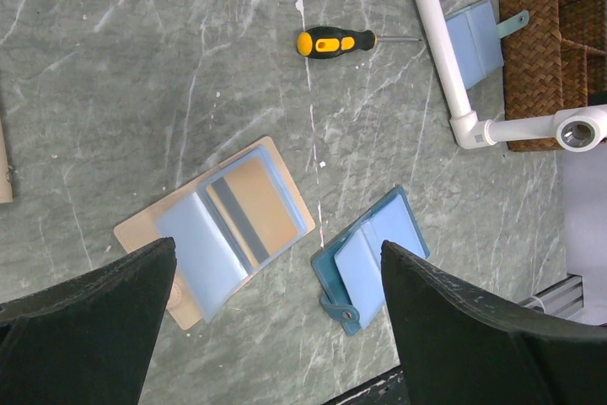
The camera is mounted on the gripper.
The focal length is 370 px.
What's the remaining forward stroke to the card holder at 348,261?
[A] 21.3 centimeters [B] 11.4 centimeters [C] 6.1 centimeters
[B] 11.4 centimeters
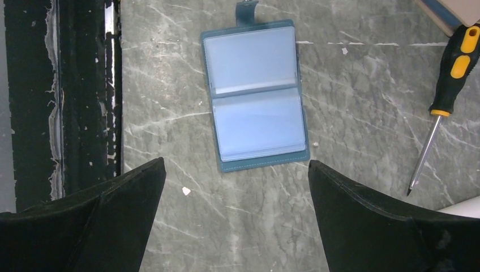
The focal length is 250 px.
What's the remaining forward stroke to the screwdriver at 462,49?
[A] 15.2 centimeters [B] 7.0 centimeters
[A] 15.2 centimeters
